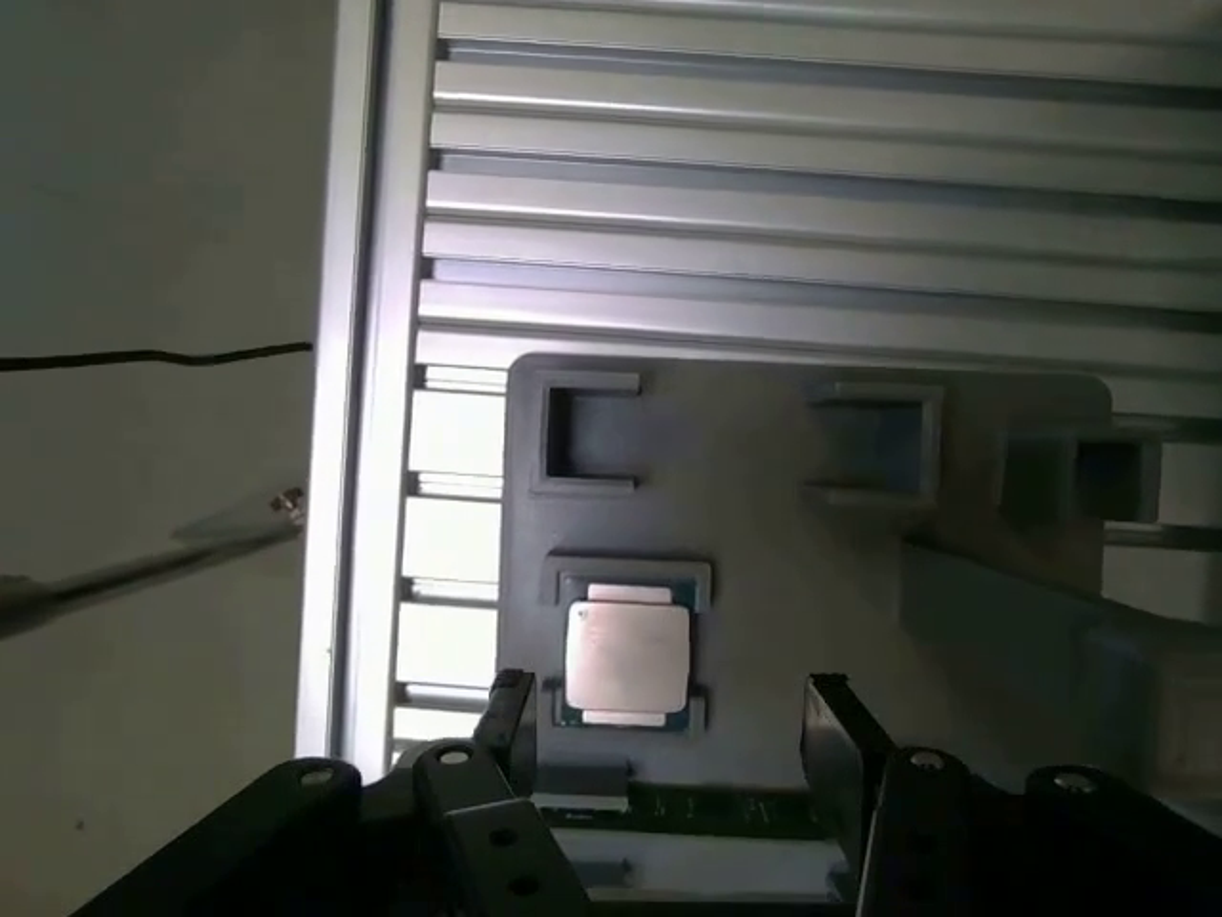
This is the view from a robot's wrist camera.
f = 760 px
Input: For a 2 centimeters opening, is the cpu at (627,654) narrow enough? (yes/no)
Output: No.
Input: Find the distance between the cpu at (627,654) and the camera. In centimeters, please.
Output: 25.8 centimeters.
